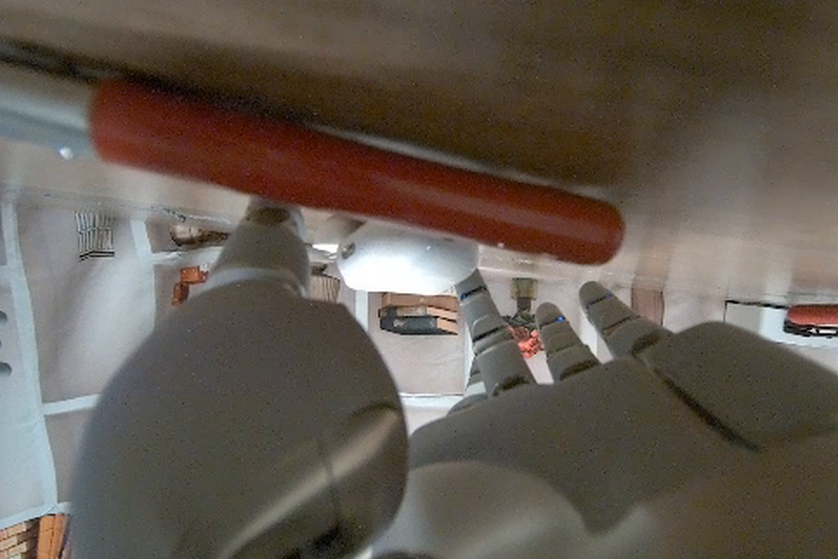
Comparing how far the case and the orange-red handle are from the camera, the nearer is the orange-red handle.
Measured in 3D, the distance from the orange-red handle seen at (346, 174) to the case seen at (405, 261) is 8 centimetres.
Based on the photo, the length of the orange-red handle is estimated at 9 centimetres.
